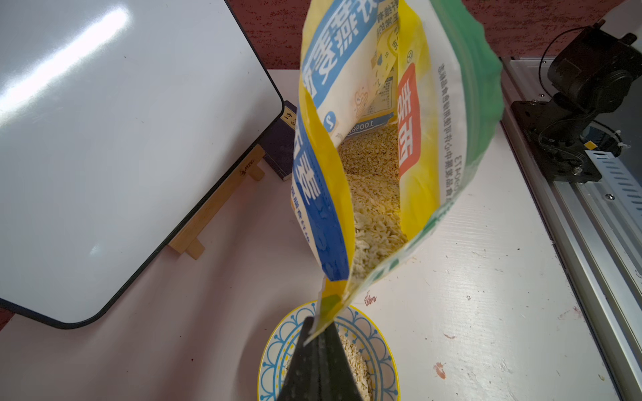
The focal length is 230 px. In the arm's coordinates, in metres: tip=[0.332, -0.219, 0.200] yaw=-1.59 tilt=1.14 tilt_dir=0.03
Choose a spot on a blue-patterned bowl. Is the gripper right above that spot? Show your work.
Blue-patterned bowl: pixel (355, 326)
Going straight down, the gripper lands at: (319, 326)
Gap right in the picture: about 0.021 m
Gap up in the picture: about 0.027 m
Picture right, in the arm's axes = (cos(yaw), sin(yaw)) = (cos(-1.59), sin(-1.59)) = (-0.019, -1.000)
Picture up, in the arm's axes = (-sin(yaw), cos(yaw)) = (1.000, -0.019)
Move = gap right * picture right + gap up * picture up = 0.021 * (-0.019, -1.000) + 0.027 * (1.000, -0.019) = (0.027, -0.022) m
Goal = tip + move = (0.332, -0.219) + (0.027, -0.022) = (0.359, -0.241) m
Distance to move = sqrt(0.027^2 + (-0.022)^2) = 0.035 m
Lined up (within 0.02 m)? 0.035 >= 0.02, so no
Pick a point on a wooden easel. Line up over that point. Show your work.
Wooden easel: pixel (184, 243)
Going straight down, the gripper lands at: (319, 326)
Gap right in the picture: about -0.188 m
Gap up in the picture: about 0.117 m
Picture right, in the arm's axes = (cos(yaw), sin(yaw)) = (cos(-1.59), sin(-1.59)) = (-0.019, -1.000)
Picture up, in the arm's axes = (-sin(yaw), cos(yaw)) = (1.000, -0.019)
Move = gap right * picture right + gap up * picture up = -0.188 * (-0.019, -1.000) + 0.117 * (1.000, -0.019) = (0.121, 0.186) m
Goal = tip + move = (0.332, -0.219) + (0.121, 0.186) = (0.453, -0.033) m
Distance to move = sqrt(0.121^2 + 0.186^2) = 0.222 m
Lined up before the move (within 0.02 m)? 0.222 >= 0.02, so no
